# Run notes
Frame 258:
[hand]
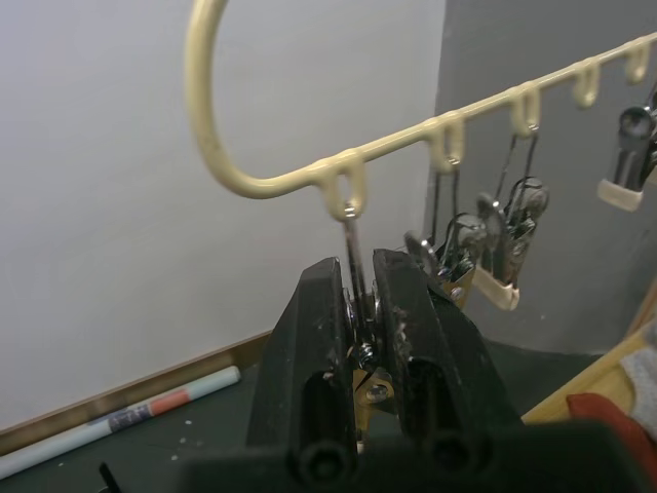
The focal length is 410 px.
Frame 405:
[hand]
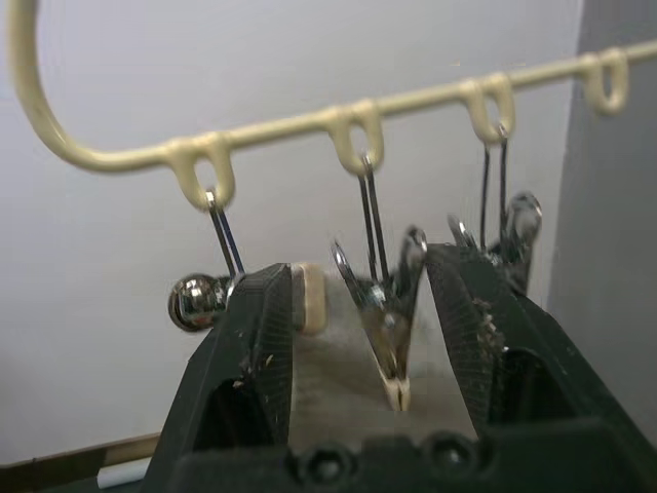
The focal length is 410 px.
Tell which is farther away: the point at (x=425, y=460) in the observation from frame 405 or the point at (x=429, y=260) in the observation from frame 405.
It's the point at (x=429, y=260) in the observation from frame 405.
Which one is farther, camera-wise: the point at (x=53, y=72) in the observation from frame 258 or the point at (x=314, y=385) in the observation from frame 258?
Probably the point at (x=53, y=72) in the observation from frame 258.
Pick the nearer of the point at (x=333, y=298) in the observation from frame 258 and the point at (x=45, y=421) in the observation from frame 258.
The point at (x=333, y=298) in the observation from frame 258 is closest.
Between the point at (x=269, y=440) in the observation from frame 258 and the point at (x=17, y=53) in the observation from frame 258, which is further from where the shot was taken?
The more distant is the point at (x=17, y=53) in the observation from frame 258.
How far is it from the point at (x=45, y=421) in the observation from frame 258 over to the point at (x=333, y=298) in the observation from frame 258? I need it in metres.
approx 1.050 m
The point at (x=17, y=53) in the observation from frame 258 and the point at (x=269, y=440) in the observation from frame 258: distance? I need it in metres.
About 0.739 m.
